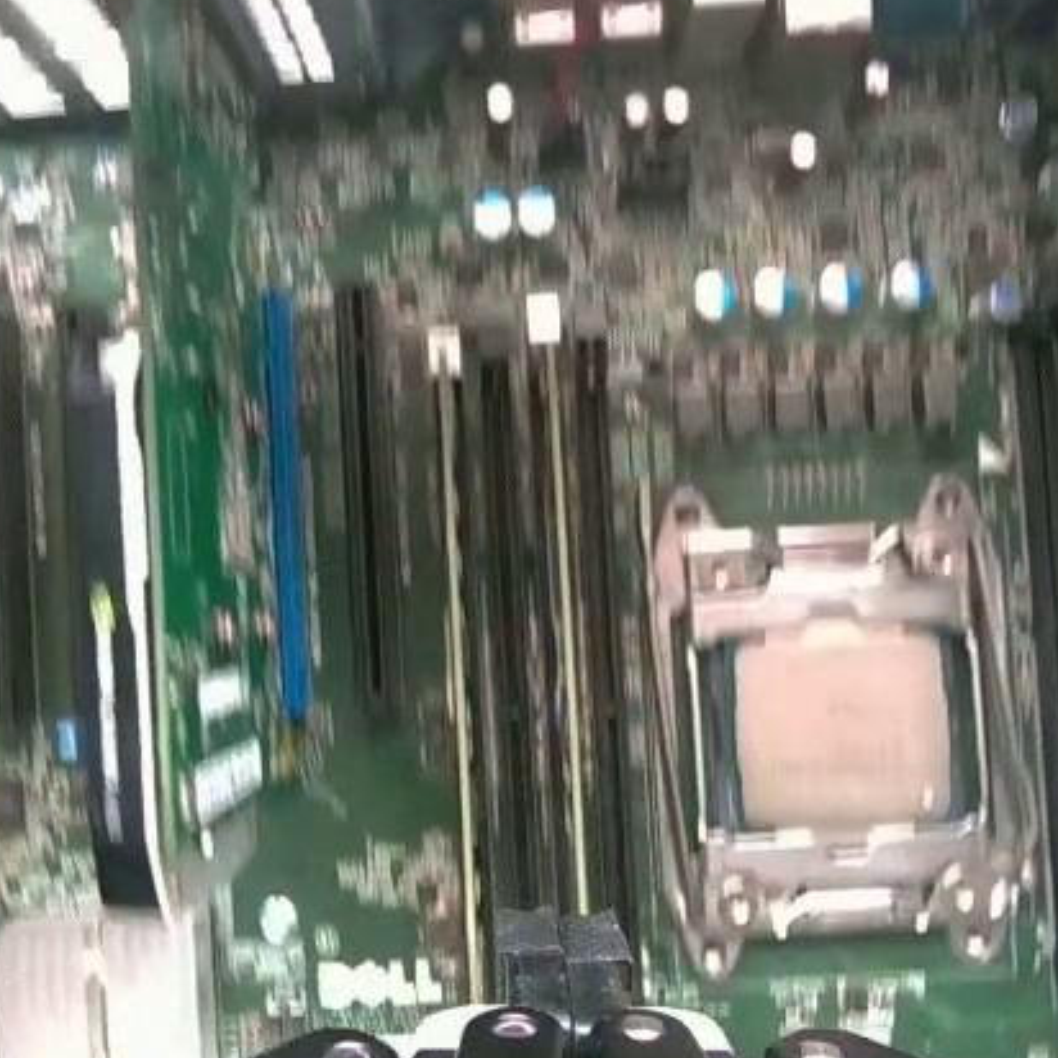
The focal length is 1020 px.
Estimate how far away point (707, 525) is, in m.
0.219
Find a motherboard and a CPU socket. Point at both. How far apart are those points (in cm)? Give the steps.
Motherboard: at (656, 491), depth ≈ 22.1 cm
CPU socket: at (848, 792), depth ≈ 21.1 cm
Offset in the image plane ≈ 7.4 cm
Depth offset = 22.1 − 21.1 = 1.0 cm
Total distance = √(offset in the image plane² + depth offset²) = √(7.4² + 1.0²) = 7.5 cm
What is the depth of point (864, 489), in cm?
21.9
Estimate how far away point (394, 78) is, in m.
0.224
